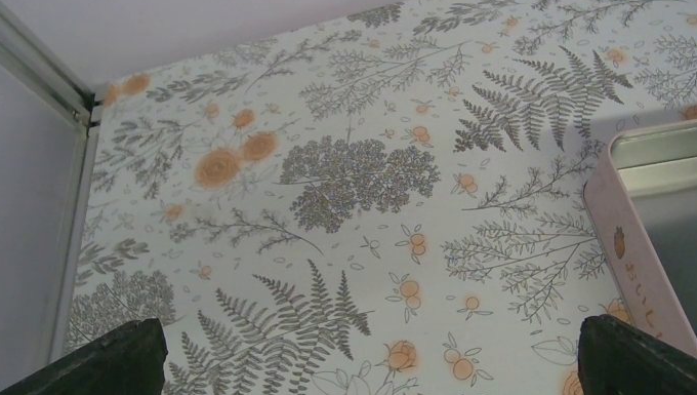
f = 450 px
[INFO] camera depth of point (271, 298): 0.32 meters
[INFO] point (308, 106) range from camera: 0.41 meters
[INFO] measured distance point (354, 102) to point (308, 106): 0.04 meters
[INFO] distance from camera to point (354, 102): 0.40 meters
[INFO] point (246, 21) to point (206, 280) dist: 0.27 meters
